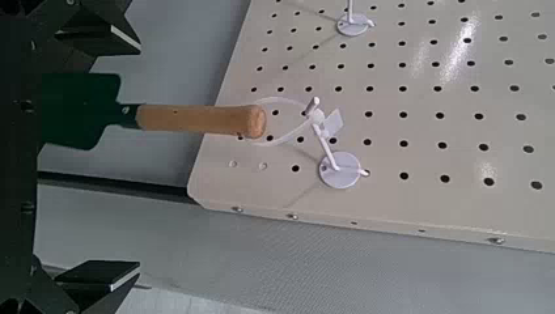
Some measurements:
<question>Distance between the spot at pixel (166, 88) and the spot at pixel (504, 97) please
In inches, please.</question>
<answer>about 14.4 in</answer>
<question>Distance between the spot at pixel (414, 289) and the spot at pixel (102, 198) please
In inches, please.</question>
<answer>about 12.5 in</answer>
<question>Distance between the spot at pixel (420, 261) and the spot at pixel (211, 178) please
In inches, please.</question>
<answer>about 7.3 in</answer>
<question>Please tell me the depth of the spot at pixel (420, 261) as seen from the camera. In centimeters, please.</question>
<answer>about 21.7 cm</answer>
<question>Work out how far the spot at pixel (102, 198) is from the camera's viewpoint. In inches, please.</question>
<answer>about 12.2 in</answer>
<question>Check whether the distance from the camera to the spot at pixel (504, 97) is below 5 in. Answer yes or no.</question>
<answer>no</answer>
